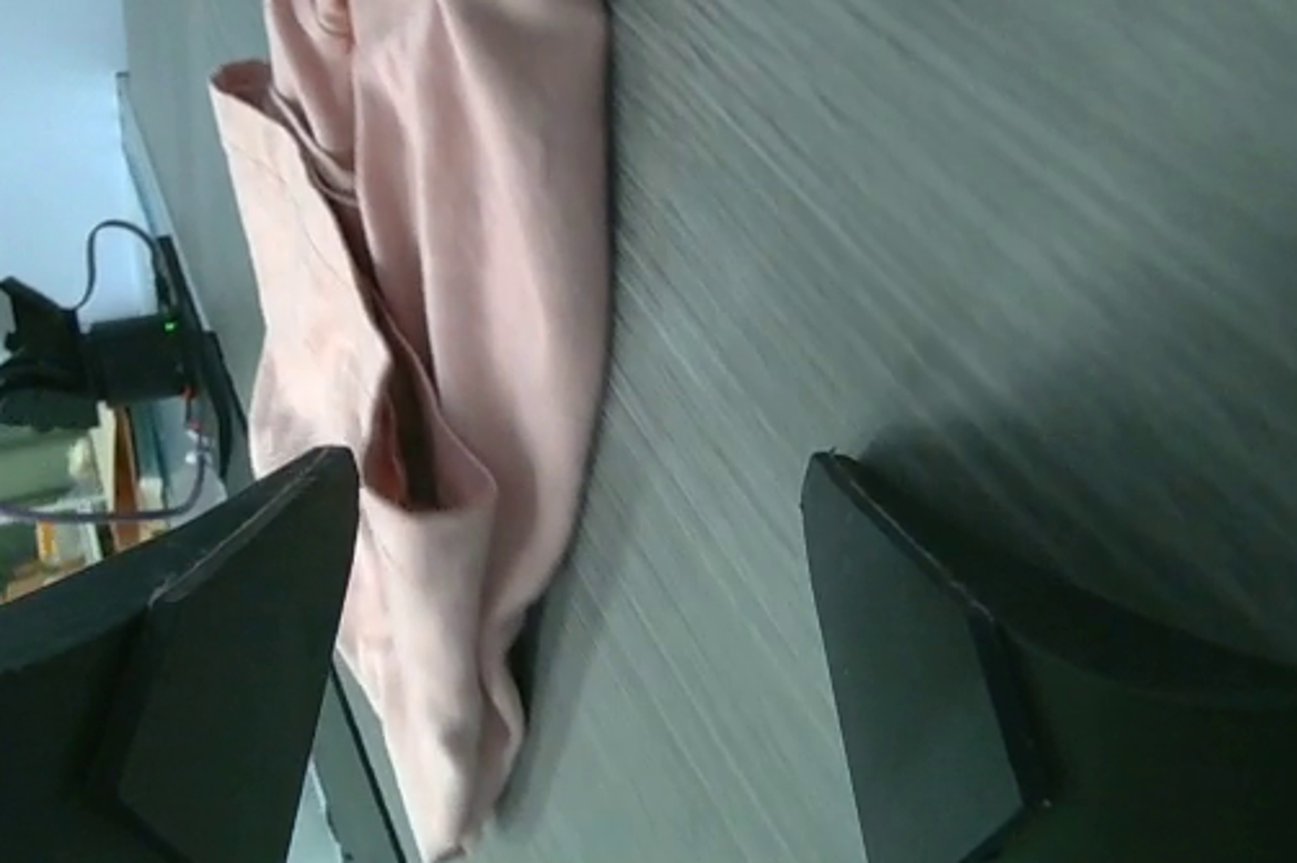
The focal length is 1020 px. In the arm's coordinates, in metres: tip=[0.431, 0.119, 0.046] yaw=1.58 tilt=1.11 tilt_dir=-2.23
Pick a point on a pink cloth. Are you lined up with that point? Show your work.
Pink cloth: pixel (417, 153)
Spot straight below the gripper: (755, 431)
Error right in the picture ~ -0.097 m
Error up in the picture ~ 0.037 m
Picture right, in the arm's axes = (cos(yaw), sin(yaw)) = (cos(1.58), sin(1.58)) = (-0.009, 1.000)
Picture up, in the arm's axes = (-sin(yaw), cos(yaw)) = (-1.000, -0.009)
Move = error right * picture right + error up * picture up = -0.097 * (-0.009, 1.000) + 0.037 * (-1.000, -0.009) = (-0.036, -0.097) m
Target = tip + move = (0.431, 0.119) + (-0.036, -0.097) = (0.395, 0.022) m
Distance to move = sqrt((-0.036)**2 + (-0.097)**2) = 0.103 m
Lined up (within 0.02 m)? 0.103 >= 0.02, so no
